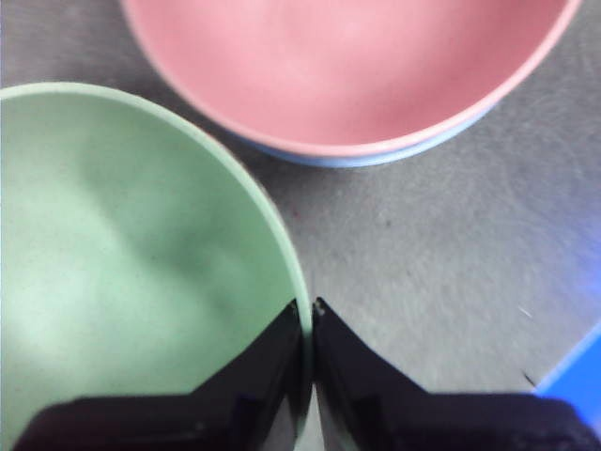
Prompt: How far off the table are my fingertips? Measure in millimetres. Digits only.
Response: 101

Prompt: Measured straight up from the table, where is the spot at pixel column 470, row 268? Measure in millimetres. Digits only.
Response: 0

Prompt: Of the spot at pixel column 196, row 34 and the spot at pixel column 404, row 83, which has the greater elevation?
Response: spot at pixel column 196, row 34

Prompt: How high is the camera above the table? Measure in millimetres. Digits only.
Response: 234

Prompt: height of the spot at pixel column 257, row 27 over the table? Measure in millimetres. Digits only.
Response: 33

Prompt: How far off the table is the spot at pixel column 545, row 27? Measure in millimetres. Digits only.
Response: 80

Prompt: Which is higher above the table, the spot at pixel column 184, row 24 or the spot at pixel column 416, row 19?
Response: spot at pixel column 184, row 24

